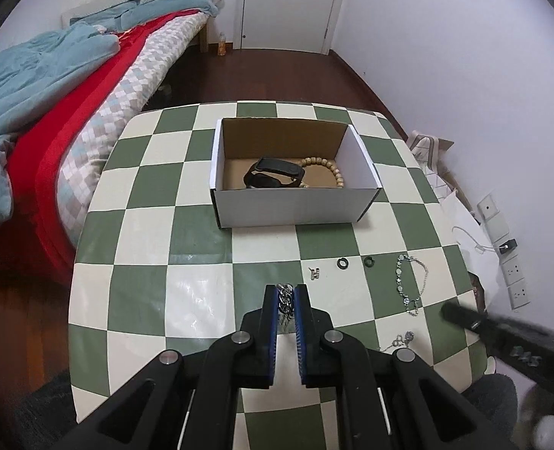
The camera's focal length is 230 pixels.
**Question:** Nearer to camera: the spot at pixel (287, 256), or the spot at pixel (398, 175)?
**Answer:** The spot at pixel (287, 256)

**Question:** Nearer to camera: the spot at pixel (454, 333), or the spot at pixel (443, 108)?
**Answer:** The spot at pixel (454, 333)

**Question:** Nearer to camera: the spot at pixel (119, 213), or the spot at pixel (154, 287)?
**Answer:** The spot at pixel (154, 287)

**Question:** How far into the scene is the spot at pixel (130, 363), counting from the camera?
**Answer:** 17.8 cm

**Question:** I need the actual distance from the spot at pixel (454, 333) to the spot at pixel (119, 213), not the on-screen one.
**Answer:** 49.0 cm

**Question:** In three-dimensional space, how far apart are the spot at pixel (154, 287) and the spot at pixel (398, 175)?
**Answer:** 40.2 cm

